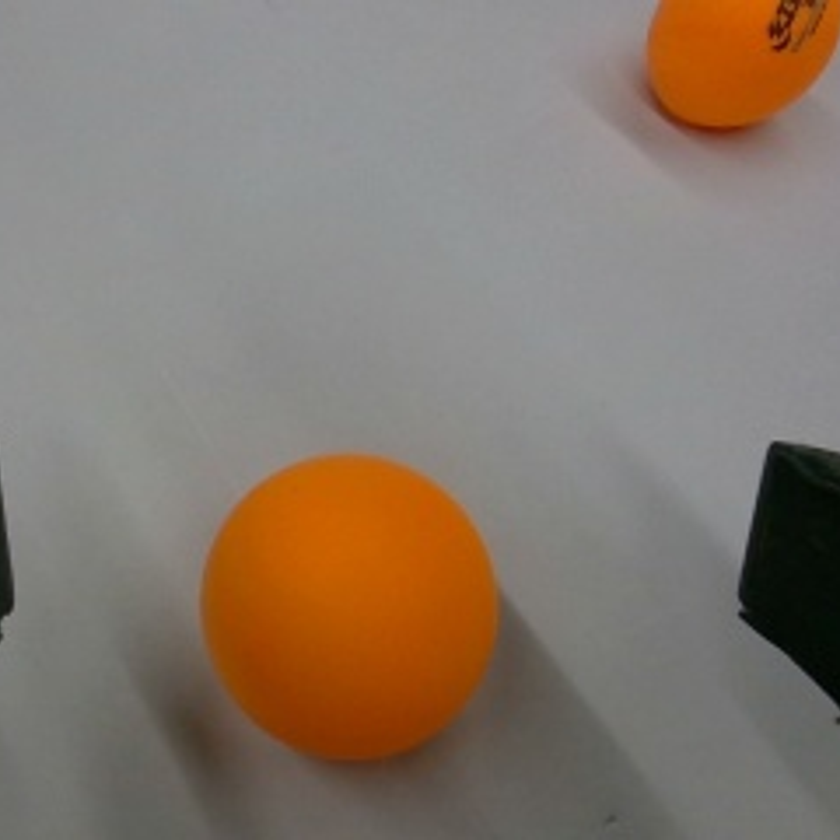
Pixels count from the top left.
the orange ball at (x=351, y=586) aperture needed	4 centimeters
